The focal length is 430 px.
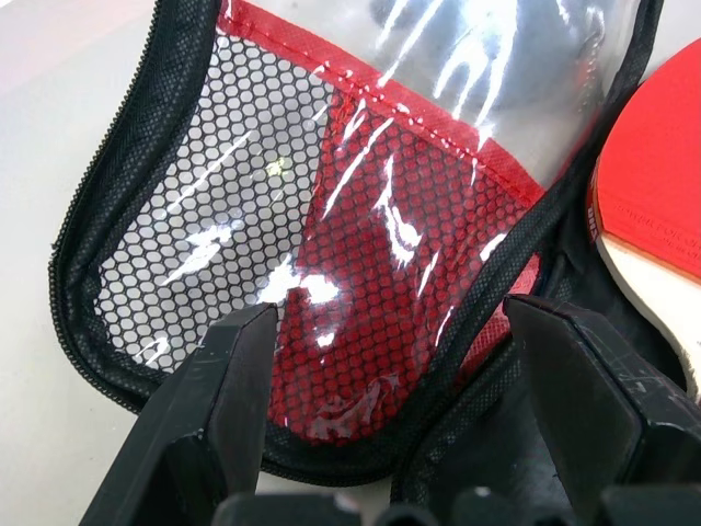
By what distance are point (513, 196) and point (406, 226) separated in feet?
0.121

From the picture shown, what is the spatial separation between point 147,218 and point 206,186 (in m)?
0.020

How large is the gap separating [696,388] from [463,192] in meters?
0.081

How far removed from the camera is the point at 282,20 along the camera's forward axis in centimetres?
12.9

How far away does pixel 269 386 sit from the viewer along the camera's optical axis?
94 mm

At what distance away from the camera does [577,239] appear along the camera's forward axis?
140mm

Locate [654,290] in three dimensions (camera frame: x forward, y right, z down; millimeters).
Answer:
(124, 88, 7)

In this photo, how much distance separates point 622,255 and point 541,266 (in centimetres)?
2.3

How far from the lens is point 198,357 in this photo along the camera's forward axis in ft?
0.239

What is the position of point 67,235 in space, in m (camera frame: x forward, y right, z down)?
(0.122, -0.081, -0.009)

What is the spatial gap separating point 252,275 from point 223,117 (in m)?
0.049

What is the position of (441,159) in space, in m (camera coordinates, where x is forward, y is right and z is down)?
(0.134, 0.028, -0.033)

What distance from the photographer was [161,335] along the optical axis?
0.128 m

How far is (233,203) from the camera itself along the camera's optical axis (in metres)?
0.132

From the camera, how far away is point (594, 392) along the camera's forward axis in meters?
0.069

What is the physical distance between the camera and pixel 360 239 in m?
0.132

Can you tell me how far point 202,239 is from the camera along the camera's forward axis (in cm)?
13.1

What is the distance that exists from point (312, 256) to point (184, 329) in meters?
0.044
